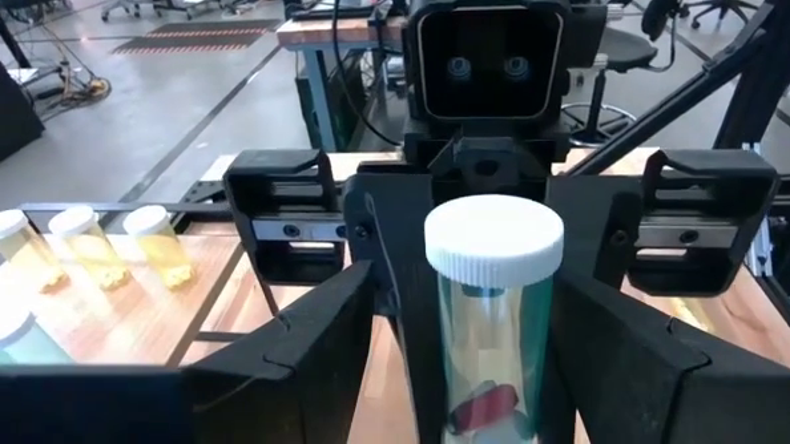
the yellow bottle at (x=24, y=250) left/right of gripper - left
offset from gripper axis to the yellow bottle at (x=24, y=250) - 30.2 centimeters left, then 7.8 centimeters down
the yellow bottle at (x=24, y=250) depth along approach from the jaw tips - 18.1 centimeters
